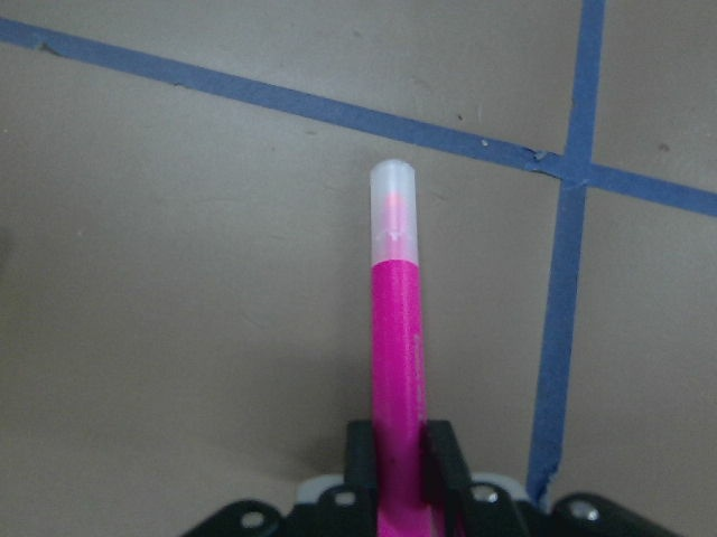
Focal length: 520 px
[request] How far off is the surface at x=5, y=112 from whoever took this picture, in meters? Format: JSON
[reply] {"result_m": 0.185}
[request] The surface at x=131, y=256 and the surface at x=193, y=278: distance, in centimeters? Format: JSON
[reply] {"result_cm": 2.2}
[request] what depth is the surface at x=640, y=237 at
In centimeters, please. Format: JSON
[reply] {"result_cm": 18.6}
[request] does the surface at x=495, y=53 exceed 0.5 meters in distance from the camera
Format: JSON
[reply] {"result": false}
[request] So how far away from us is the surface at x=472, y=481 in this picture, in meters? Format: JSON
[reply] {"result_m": 0.120}
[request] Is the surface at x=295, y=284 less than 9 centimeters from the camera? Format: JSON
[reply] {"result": false}
